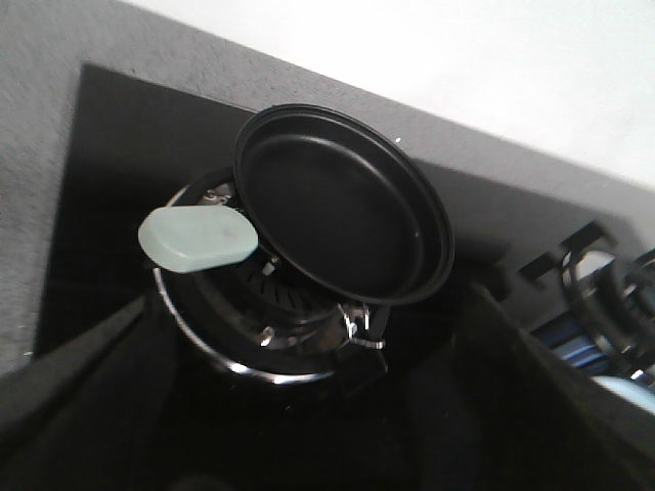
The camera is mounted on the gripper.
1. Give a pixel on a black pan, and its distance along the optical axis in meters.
(343, 219), 0.36 m
